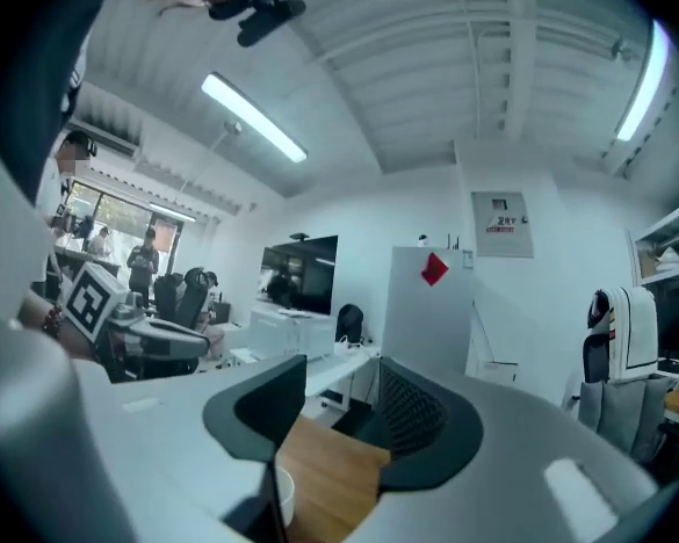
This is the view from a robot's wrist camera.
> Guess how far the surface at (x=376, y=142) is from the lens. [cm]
164.5 centimeters
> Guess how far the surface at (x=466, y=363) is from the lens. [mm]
789 millimeters
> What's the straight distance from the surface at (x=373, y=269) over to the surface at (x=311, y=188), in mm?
1621 millimeters
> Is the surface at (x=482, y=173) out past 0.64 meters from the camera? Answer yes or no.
Yes
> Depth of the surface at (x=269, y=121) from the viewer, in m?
1.153 meters
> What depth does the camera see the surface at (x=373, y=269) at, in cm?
173.8 centimeters
